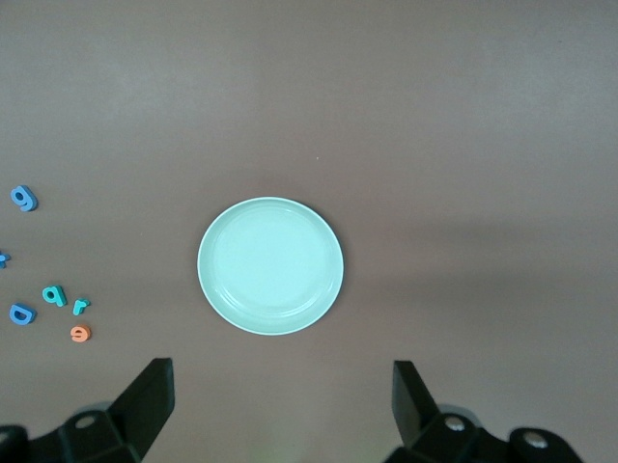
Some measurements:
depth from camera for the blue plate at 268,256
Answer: The camera sees the blue plate at 268,256 at a depth of 53 cm.
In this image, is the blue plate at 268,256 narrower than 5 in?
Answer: Nope.
